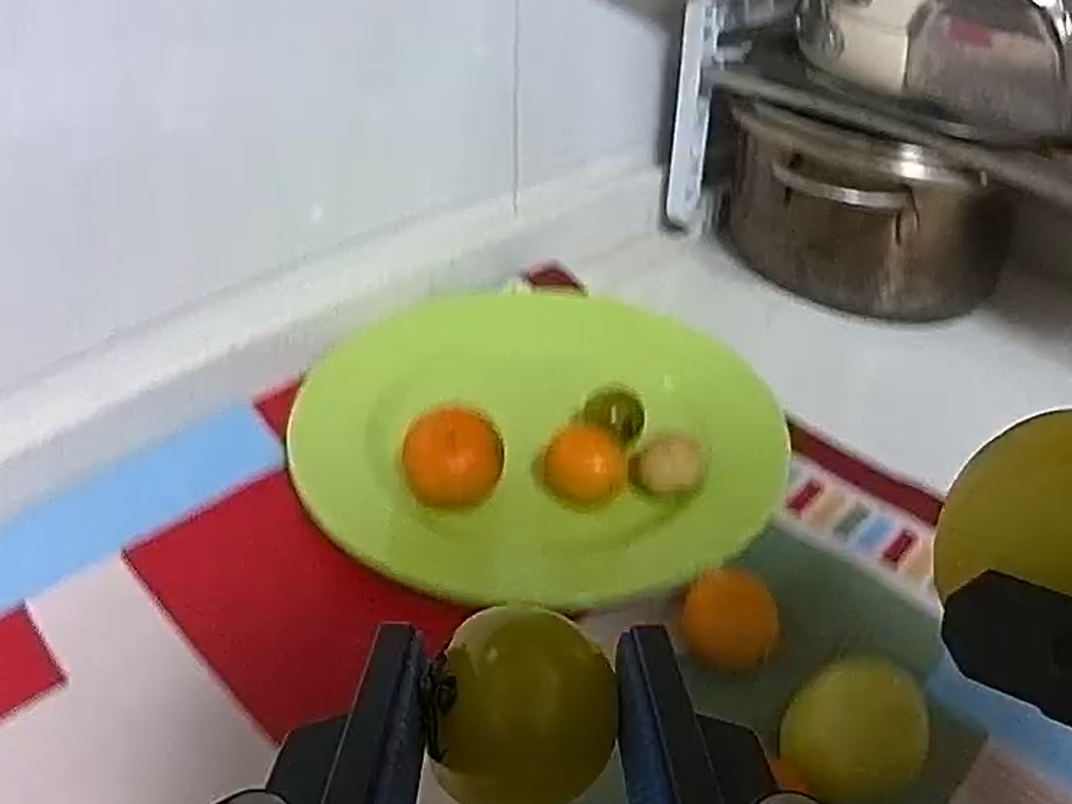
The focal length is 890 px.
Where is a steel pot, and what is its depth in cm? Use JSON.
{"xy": [855, 222], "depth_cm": 47.8}
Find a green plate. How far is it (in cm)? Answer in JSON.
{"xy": [517, 359], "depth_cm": 44.9}
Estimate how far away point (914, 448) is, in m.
0.414
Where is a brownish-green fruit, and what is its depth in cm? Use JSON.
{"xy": [1071, 502], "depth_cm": 12.2}
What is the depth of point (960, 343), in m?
0.502
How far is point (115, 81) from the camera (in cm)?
31.0
